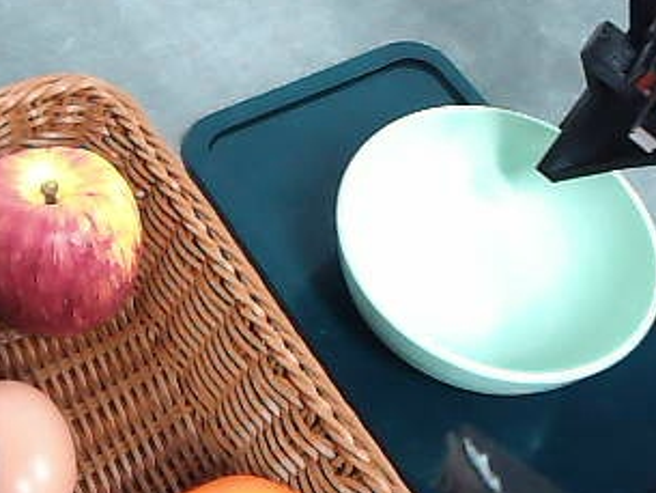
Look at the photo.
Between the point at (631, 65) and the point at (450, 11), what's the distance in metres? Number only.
0.196
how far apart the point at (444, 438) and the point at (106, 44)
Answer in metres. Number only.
0.273
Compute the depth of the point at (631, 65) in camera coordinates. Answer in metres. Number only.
0.407
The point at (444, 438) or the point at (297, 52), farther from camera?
point at (297, 52)
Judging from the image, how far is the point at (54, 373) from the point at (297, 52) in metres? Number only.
0.237
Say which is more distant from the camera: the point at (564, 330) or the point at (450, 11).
point at (450, 11)
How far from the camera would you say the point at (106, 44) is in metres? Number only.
0.522
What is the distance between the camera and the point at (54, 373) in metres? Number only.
0.402
